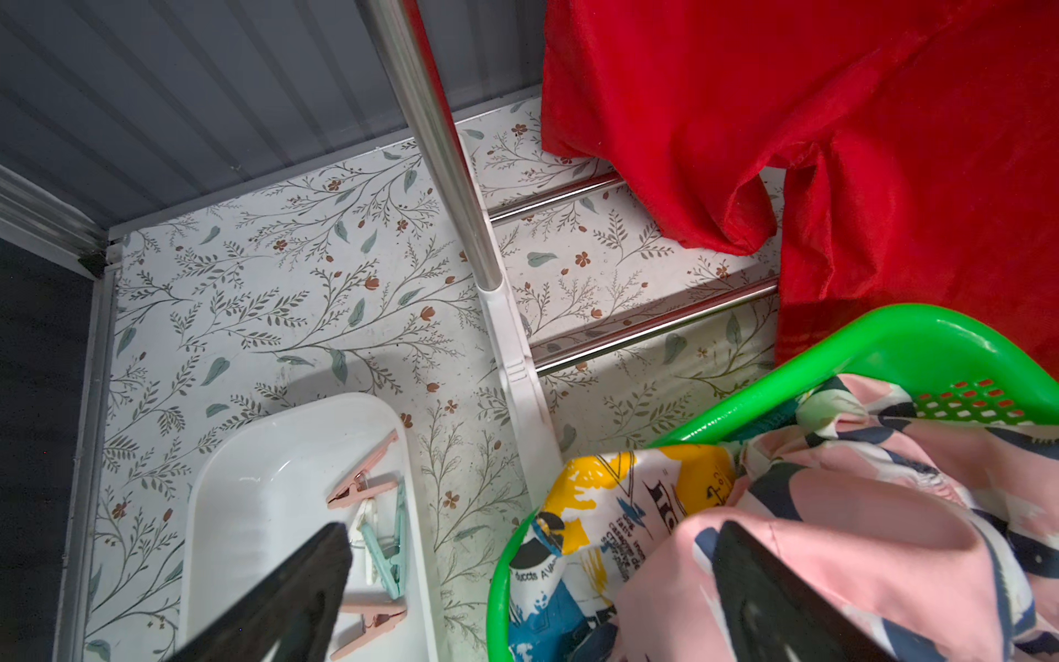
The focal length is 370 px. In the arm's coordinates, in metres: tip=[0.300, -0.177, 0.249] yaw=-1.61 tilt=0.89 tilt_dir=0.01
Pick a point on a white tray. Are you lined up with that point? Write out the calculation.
White tray: pixel (258, 492)
Going straight down, the gripper lands at: (543, 524)
Gap right in the image ≈ -0.247 m
Gap up in the image ≈ 0.020 m
Image right, in the arm's axes = (cos(yaw), sin(yaw)) = (cos(-1.61), sin(-1.61)) = (-0.039, -0.999)
Image up, in the arm's axes = (-sin(yaw), cos(yaw)) = (0.999, -0.039)
Move = gap right × image right + gap up × image up = -0.247 × (-0.039, -0.999) + 0.020 × (0.999, -0.039) = (0.030, 0.246) m
Target = tip + move = (0.300, -0.177) + (0.030, 0.246) = (0.330, 0.069) m
Length of the move = √(0.030² + 0.246²) = 0.248 m
Lined up (within 0.02 m)? 0.248 ≥ 0.02, so no
